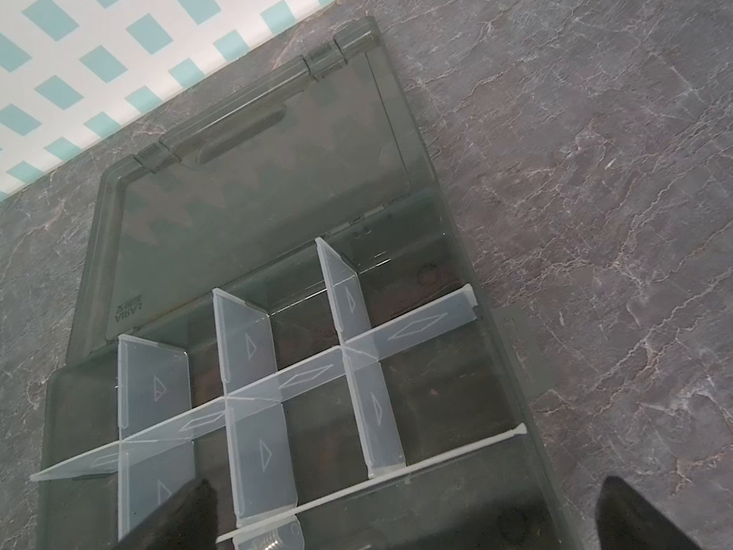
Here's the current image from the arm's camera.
Am I closer to the lid @ x=306, y=150 or to the grey organizer box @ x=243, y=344? -> the grey organizer box
